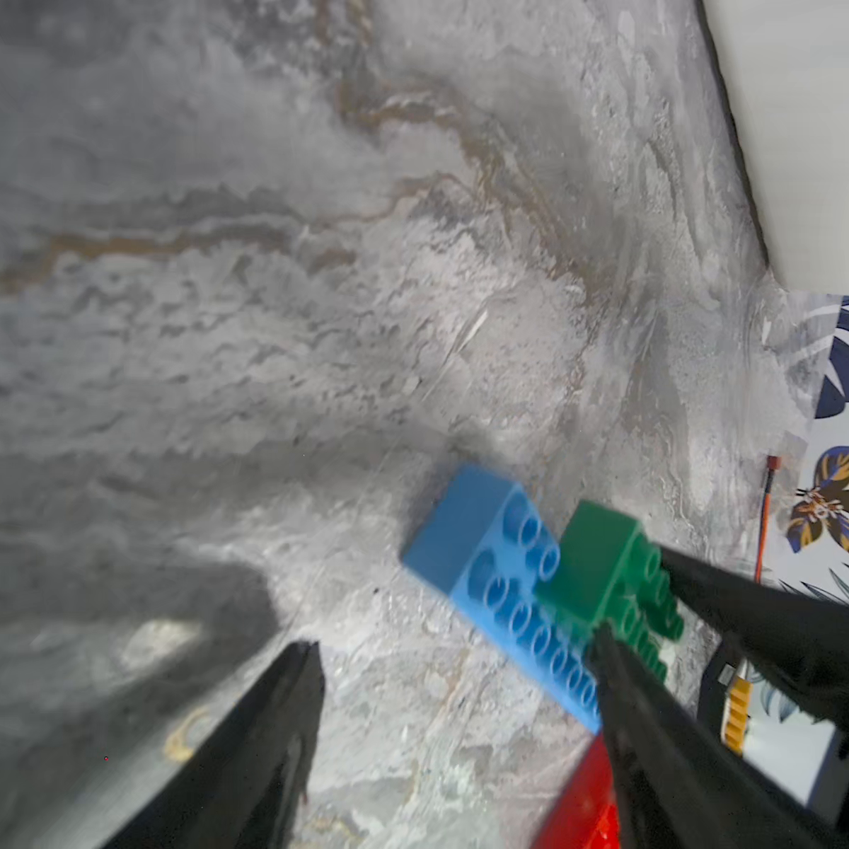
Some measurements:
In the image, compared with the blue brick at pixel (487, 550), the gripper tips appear lower.
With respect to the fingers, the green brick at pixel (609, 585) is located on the right.
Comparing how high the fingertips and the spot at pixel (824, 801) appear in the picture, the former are higher.
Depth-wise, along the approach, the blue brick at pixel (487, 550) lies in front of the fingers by 0.03 m.
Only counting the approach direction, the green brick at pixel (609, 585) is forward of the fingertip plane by 0.03 m.
